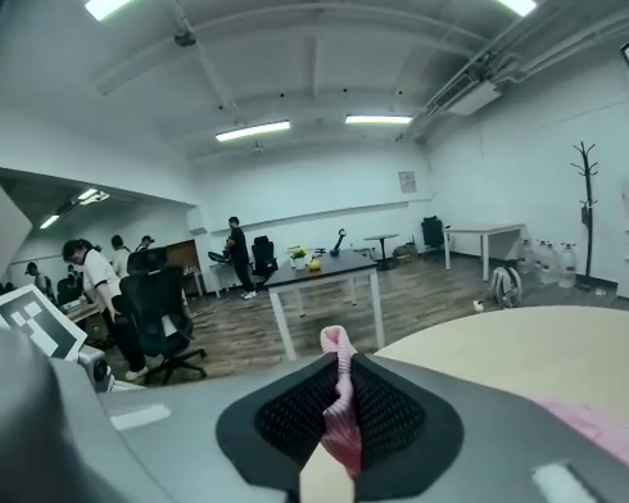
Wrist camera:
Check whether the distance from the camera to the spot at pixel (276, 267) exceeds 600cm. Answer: nope
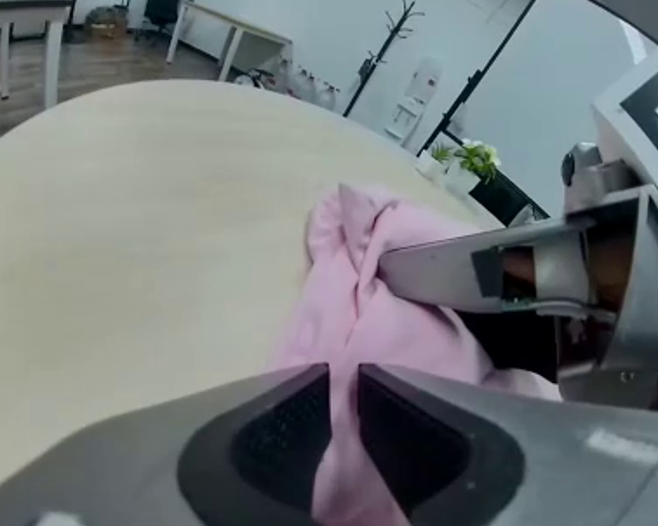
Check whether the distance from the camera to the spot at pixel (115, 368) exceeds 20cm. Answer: nope
